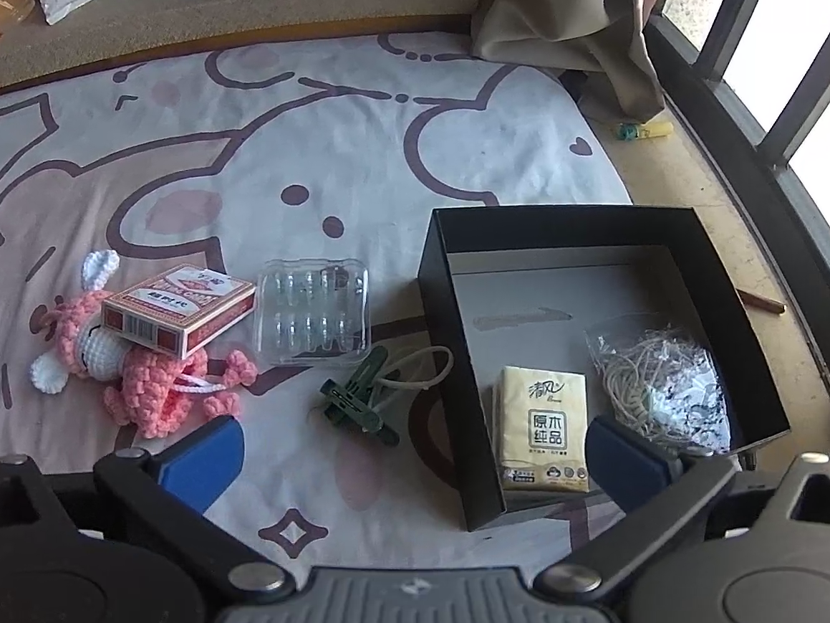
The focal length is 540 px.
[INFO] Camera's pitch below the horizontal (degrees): 59
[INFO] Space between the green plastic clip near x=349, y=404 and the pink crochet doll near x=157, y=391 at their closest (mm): 40
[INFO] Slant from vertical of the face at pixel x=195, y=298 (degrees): 51
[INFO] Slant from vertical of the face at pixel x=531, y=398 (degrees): 88
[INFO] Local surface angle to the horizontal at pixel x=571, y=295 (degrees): 2
